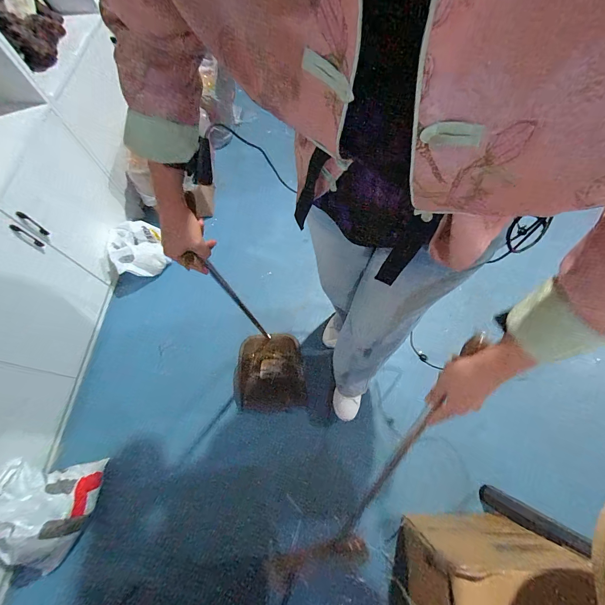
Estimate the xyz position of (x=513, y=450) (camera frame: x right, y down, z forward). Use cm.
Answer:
(74.7, 52.4, 112.0)

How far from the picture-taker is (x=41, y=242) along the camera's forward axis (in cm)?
113.7

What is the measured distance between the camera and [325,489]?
3.655 feet

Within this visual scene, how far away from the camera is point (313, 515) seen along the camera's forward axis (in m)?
1.088

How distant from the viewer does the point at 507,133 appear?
19.1 cm

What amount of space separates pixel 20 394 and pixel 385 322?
1.320 meters

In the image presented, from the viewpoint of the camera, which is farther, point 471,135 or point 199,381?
point 199,381

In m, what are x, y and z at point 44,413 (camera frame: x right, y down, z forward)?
(-0.994, 0.427, 1.221)

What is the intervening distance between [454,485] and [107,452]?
4.614ft

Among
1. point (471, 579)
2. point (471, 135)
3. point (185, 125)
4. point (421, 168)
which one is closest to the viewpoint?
point (471, 135)

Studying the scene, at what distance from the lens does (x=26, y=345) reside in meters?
1.163

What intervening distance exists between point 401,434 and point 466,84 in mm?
1180

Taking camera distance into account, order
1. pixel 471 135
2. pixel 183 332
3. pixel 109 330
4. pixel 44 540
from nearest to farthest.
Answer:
1. pixel 471 135
2. pixel 44 540
3. pixel 109 330
4. pixel 183 332

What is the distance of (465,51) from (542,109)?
53 millimetres

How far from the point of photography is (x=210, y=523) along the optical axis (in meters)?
1.098

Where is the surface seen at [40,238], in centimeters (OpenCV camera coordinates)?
(-92.9, -22.8, 112.4)

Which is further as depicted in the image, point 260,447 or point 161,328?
point 161,328

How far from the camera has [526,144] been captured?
18.9 cm

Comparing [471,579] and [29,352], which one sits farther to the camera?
[29,352]

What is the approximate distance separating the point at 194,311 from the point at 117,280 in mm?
386

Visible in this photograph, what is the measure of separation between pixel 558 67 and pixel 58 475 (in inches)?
59.52

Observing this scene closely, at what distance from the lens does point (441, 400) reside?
505 mm

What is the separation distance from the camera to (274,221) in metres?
1.473
